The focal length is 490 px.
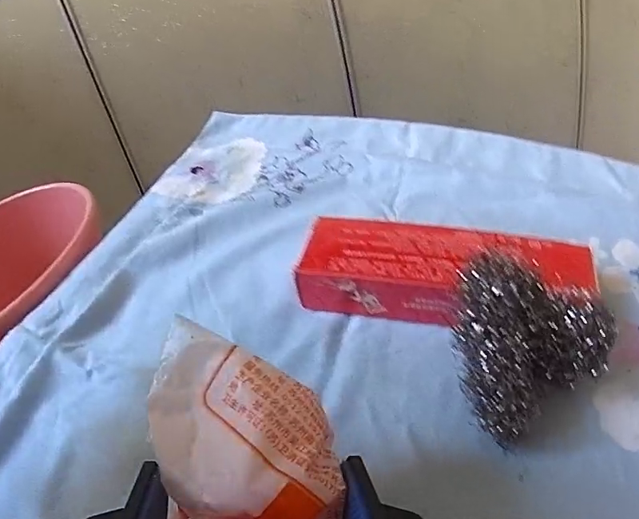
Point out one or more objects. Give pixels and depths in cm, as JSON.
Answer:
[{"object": "steel wool scrubber", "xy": [521, 346], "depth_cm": 15.7}, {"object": "red box", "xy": [418, 275], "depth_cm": 20.8}]

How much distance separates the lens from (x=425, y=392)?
0.190m

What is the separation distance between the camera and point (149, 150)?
80.8 cm

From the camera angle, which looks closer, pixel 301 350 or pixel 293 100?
pixel 301 350

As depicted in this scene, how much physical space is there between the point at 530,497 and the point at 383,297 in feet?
0.343

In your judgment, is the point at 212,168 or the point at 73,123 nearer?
the point at 212,168

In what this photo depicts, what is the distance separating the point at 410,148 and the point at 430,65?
0.470 m

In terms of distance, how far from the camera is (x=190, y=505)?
10.2cm

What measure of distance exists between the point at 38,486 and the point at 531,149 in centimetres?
33.9

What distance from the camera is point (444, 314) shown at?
0.688 feet

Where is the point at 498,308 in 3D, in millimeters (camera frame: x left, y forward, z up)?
(-62, 163, -15)

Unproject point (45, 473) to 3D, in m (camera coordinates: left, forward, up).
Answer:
(0.119, 0.177, -0.091)

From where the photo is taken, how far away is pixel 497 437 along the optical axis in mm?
159

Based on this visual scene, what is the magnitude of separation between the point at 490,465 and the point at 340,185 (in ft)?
0.651

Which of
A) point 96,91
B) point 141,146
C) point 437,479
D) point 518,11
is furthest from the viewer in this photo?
point 141,146

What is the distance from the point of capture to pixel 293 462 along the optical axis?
4.08 inches

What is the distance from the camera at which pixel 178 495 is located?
103 millimetres

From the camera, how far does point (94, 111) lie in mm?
755
